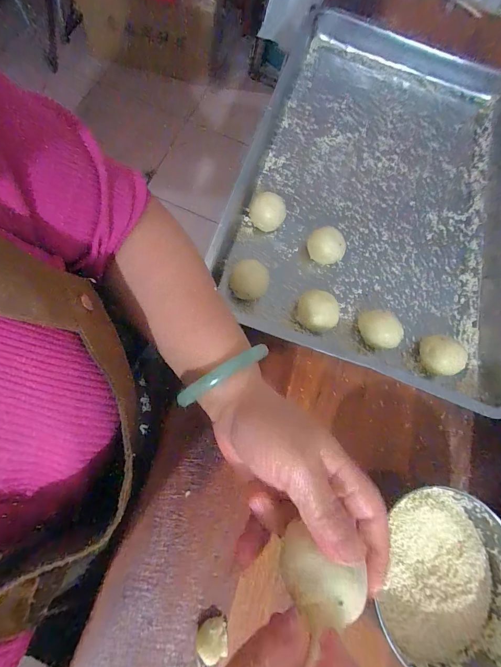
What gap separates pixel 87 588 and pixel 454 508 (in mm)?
349

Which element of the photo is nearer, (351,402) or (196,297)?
(196,297)

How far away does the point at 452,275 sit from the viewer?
1.421 ft

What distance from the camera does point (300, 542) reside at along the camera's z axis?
0.185 m

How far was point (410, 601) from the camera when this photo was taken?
313 millimetres

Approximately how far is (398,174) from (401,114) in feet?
0.471

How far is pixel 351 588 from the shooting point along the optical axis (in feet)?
0.572

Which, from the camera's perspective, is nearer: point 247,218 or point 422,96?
point 247,218

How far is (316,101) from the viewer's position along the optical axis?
486mm

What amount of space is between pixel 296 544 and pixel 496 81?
74.9 centimetres

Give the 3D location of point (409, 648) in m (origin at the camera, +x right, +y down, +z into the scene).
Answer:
(0.128, 0.252, 0.298)

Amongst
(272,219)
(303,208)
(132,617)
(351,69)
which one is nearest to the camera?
(132,617)

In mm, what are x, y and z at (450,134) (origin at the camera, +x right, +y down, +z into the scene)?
(311, -316, 471)

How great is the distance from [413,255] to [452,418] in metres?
0.211

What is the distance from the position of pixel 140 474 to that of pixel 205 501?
0.071m

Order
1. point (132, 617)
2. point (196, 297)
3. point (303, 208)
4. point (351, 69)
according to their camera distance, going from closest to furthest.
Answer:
1. point (196, 297)
2. point (132, 617)
3. point (303, 208)
4. point (351, 69)

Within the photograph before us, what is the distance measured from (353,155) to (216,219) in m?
0.285

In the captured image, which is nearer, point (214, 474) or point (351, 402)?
point (214, 474)

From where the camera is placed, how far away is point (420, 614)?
12.24 inches

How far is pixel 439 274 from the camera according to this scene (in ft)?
1.416

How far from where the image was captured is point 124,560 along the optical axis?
31.7 centimetres

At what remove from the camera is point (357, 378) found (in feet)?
1.303

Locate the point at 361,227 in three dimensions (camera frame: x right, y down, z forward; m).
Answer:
(0.159, -0.159, 0.448)
